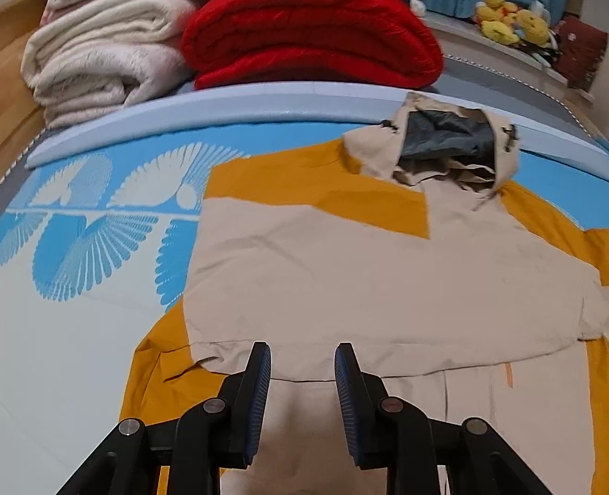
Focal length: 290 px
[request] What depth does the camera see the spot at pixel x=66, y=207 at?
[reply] about 38.9 cm
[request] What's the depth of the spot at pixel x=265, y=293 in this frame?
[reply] about 25.7 cm
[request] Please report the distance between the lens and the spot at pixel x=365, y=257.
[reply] about 28.2 cm
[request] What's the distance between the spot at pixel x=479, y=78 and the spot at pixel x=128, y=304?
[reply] about 111.5 cm
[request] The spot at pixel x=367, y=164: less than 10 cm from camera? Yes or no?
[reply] no
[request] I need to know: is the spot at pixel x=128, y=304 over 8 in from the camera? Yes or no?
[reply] yes
